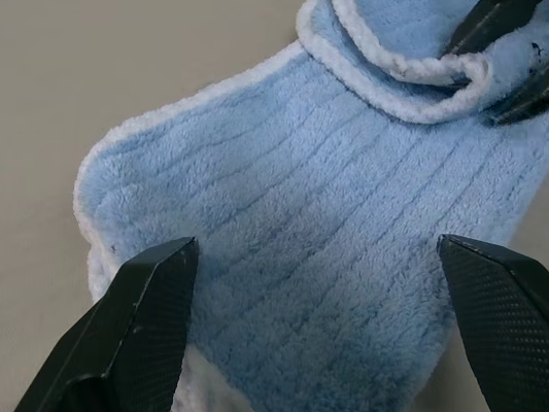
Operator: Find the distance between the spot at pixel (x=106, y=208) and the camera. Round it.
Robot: Seen from the camera, the spot at pixel (x=106, y=208) lies at a depth of 0.10 m.
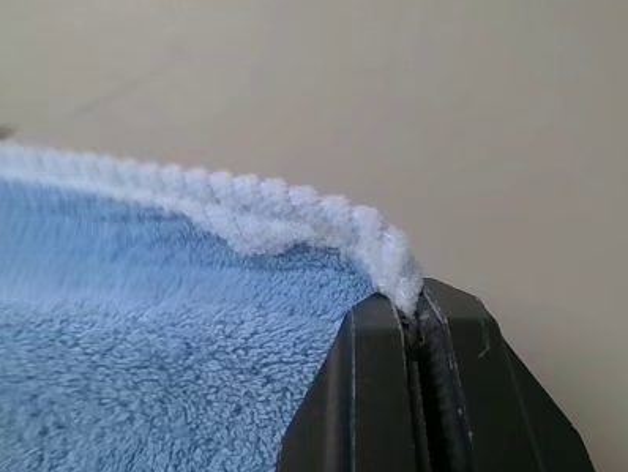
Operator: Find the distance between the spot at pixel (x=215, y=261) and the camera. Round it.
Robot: Seen from the camera, the spot at pixel (x=215, y=261) lies at a depth of 0.11 m.
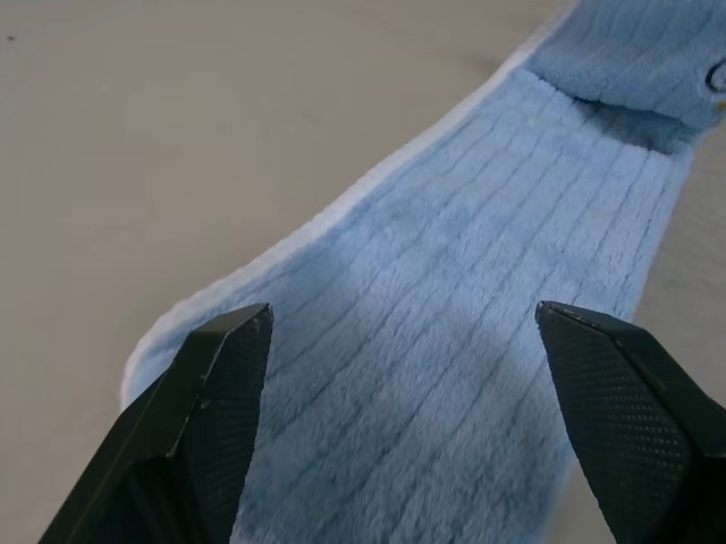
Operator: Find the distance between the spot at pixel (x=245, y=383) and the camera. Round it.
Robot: Seen from the camera, the spot at pixel (x=245, y=383) lies at a depth of 0.08 m.
